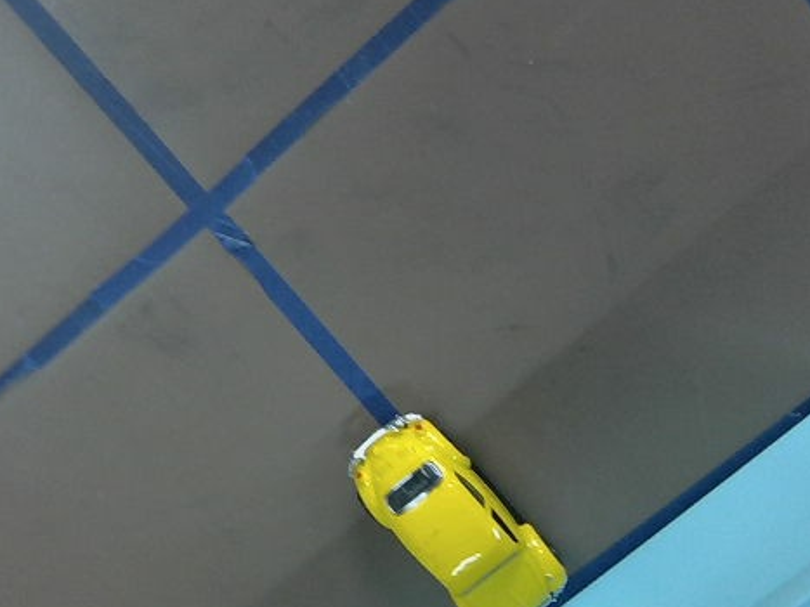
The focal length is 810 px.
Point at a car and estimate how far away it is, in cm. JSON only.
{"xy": [417, 482], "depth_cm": 33.3}
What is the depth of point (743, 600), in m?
0.286
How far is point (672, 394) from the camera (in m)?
0.352
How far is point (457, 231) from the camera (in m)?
0.338
